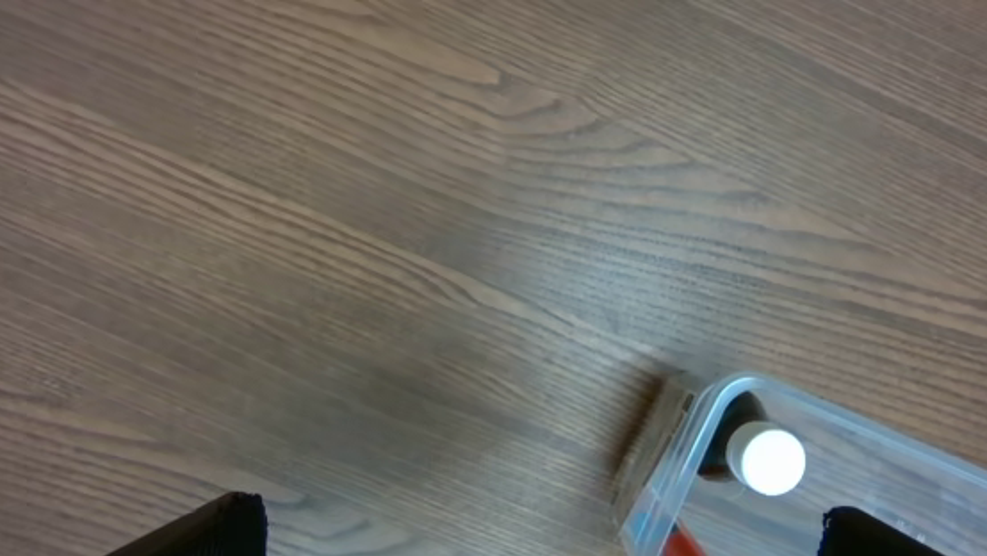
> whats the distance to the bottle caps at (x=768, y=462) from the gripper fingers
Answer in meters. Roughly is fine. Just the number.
0.19
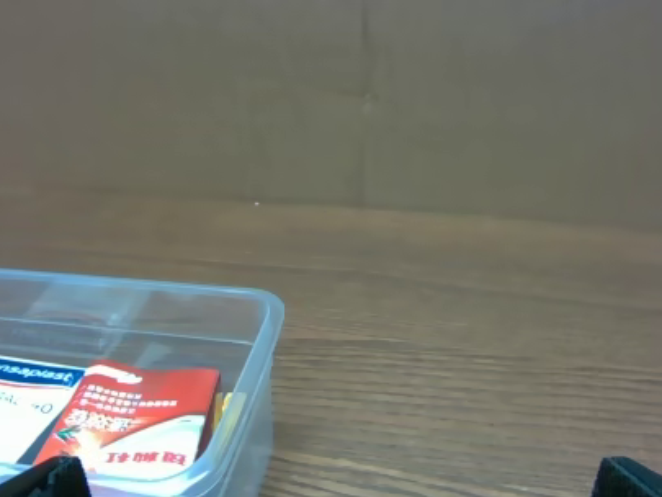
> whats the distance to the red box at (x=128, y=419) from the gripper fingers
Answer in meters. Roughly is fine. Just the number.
0.19
